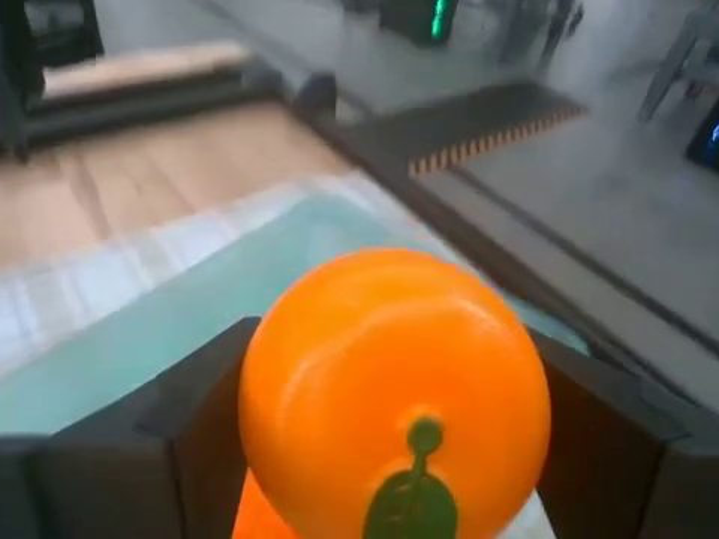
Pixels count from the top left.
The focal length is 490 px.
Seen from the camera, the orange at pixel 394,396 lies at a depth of 6.7 cm.
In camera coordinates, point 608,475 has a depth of 7.1 cm.
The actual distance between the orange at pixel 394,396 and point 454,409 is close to 0.9 cm.
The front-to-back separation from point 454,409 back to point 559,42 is 331.1 cm.
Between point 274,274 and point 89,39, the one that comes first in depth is point 89,39.
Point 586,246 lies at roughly 178.0 cm from the camera.
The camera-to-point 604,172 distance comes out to 217.4 cm.
